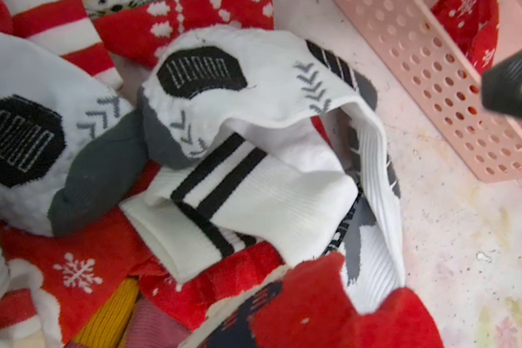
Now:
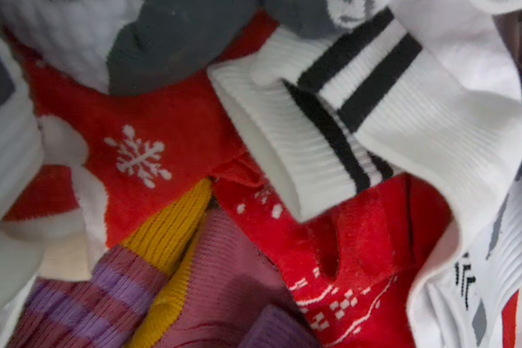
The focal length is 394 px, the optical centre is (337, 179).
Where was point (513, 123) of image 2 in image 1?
[330, 187]
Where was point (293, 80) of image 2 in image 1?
[168, 197]
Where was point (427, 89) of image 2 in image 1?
[267, 180]
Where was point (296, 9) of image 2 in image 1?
[164, 155]
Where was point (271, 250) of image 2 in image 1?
[179, 315]
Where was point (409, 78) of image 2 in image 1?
[253, 176]
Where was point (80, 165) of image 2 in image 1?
[38, 288]
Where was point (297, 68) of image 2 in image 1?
[170, 189]
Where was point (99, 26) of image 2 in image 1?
[40, 195]
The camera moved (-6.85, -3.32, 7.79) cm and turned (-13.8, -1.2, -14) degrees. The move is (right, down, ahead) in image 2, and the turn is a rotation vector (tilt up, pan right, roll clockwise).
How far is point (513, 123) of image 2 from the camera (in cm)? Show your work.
In image 1: (330, 187)
Lens distortion: small
With the camera's turn undone = (330, 187) rotated by (13.8, 1.2, 14) degrees = (348, 91)
Disparity in x = 348 - 513 = -165 px
Pixels from centre = 348 - 337 = 11 px
Depth = (focal length × move right - pixels from centre × move ahead) / disparity = (394 × (-6.85) - 11 × 7.79) / (-165) = (-2698.9 - 85.69) / (-165) = -2784.59 / (-165) = 16.9 cm
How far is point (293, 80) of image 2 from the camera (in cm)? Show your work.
In image 1: (168, 197)
Lens distortion: small, but non-square pixels can throw off triangulation
Estimated depth ≈ 13.8 cm
